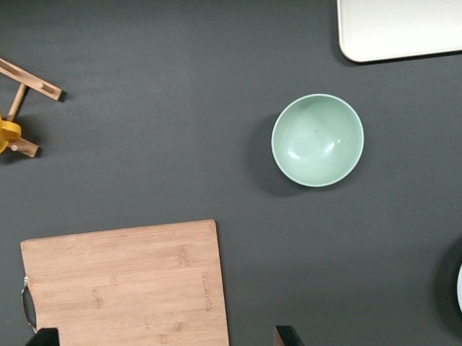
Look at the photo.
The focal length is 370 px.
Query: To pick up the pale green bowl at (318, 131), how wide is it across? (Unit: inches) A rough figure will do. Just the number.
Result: 5
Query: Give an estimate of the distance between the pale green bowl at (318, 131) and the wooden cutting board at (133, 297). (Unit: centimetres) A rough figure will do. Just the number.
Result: 40
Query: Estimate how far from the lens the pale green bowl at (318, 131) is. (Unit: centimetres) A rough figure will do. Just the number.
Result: 57
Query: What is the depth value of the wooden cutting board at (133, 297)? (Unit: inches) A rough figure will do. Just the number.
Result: 25
